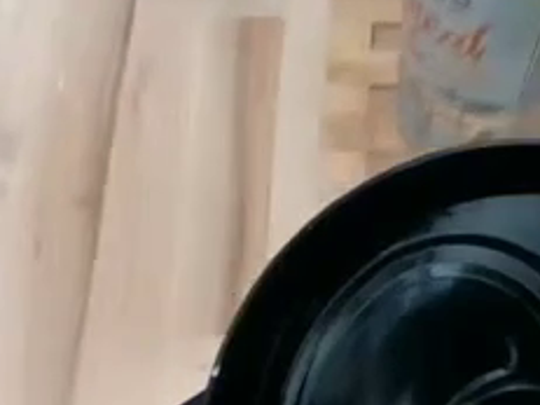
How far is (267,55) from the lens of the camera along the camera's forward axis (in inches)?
18.92

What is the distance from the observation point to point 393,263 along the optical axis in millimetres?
77

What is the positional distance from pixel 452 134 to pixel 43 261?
284 mm

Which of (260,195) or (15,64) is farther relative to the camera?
(15,64)

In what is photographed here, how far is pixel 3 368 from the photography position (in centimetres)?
43.0

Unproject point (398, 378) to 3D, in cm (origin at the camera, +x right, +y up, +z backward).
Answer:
(1.3, -1.8, -7.4)

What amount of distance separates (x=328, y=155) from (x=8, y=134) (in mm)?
271

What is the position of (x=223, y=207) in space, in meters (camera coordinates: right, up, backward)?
(-0.024, -0.003, -0.448)

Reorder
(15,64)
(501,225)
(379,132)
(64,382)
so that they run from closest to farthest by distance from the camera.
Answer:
(501,225) < (379,132) < (64,382) < (15,64)

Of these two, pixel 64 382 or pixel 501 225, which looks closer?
pixel 501 225

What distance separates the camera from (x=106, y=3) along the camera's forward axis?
0.51 meters

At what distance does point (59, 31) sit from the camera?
502 mm

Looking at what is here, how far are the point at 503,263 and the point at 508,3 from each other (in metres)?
0.11

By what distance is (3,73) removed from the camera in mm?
495

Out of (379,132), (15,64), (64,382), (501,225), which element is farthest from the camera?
(15,64)

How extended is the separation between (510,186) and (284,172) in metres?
0.38

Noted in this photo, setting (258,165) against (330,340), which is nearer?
(330,340)

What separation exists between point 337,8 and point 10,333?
259mm

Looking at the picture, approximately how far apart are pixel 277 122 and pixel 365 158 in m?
0.20

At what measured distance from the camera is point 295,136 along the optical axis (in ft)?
1.50

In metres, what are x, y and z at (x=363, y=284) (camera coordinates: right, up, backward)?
(0.010, -0.008, -0.077)

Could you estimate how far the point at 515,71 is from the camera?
7.55 inches

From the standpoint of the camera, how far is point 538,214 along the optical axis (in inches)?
2.94
